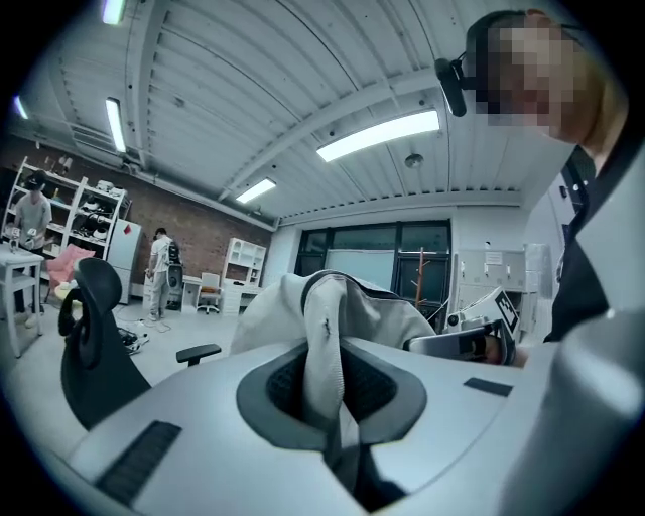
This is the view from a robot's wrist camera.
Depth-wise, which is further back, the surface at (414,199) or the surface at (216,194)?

The surface at (216,194).

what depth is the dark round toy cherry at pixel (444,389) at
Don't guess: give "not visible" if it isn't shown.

not visible

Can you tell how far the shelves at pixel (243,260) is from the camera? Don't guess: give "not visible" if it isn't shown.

~13.0 ft.

